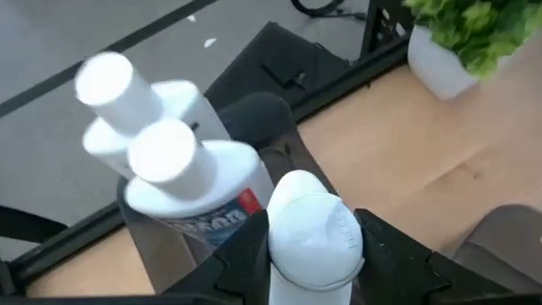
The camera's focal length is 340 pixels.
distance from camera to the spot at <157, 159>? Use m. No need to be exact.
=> 0.13 m.
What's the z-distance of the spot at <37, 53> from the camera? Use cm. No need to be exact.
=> 169 cm.
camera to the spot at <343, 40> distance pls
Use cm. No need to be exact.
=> 149 cm.
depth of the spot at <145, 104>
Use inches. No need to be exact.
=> 6 in.
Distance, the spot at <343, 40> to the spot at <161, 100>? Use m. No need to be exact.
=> 1.45 m.
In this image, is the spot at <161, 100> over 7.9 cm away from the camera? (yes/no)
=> Yes.
